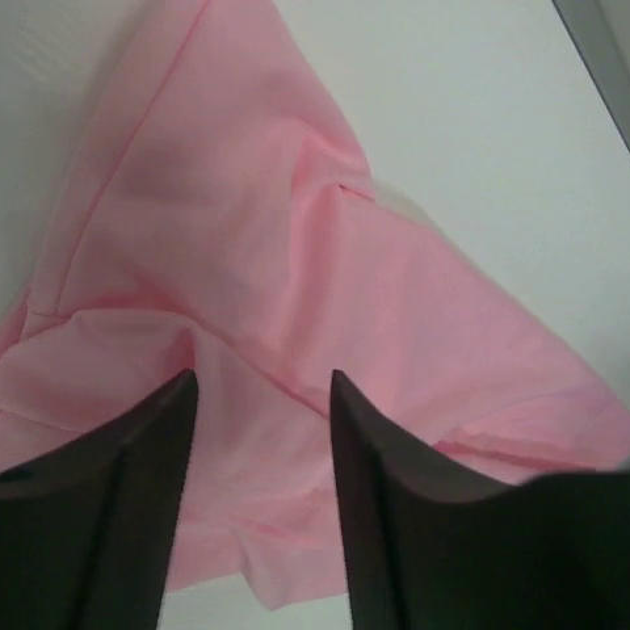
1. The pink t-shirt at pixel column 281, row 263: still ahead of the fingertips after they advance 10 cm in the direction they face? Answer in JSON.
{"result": false}
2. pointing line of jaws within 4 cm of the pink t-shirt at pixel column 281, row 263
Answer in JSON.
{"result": true}
